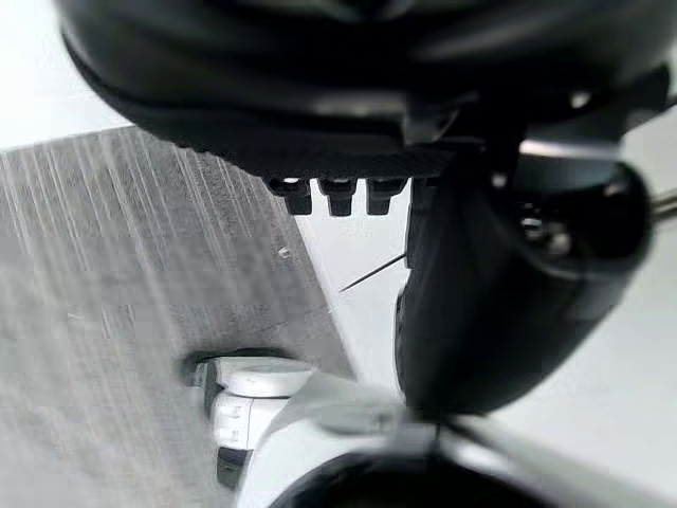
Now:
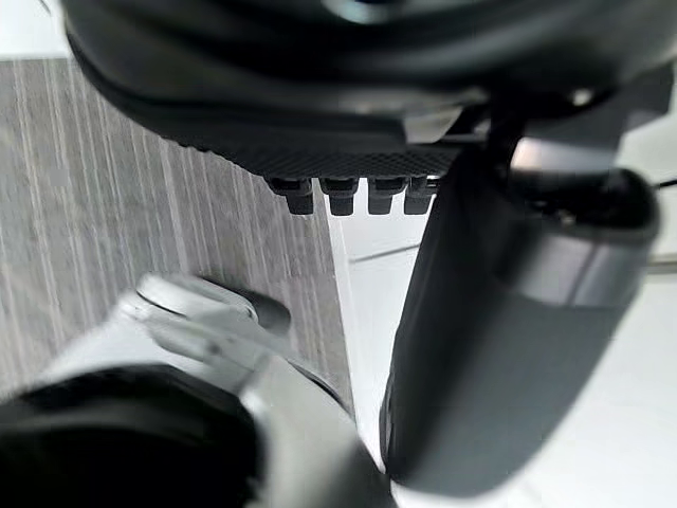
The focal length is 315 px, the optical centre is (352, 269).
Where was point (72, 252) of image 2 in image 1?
[52, 345]
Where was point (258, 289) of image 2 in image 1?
[253, 341]
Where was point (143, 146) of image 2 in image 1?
[109, 222]
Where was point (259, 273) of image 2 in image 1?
[251, 324]
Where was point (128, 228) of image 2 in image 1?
[106, 307]
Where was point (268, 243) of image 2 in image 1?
[254, 291]
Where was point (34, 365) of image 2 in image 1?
[31, 474]
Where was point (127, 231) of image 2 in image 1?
[105, 310]
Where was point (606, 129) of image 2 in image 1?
on the gripper
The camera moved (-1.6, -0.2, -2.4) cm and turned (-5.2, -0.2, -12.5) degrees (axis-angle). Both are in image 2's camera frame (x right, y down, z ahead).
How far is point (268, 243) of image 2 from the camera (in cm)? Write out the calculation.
Same point in image 1: (254, 291)
Lens distortion: small
Without the rotation = (254, 291) rotated by (5.2, 0.2, 12.5) degrees = (256, 241)
Disparity in x = 256 - 268 = -12 px
Pixels from centre = 256 - 352 = -96 px
Depth = (focal length * move right - pixels from centre * move ahead) / disparity = (315 * (-1.6) - (-96) * (-2.4)) / (-12) = (-504 - 230.4) / (-12) = -734.4 / (-12) = 61.2 cm
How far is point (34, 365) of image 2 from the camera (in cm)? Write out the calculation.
Same point in image 1: (31, 474)
Lens distortion: too large to triangulate
Estimated depth ~ 51.5 cm
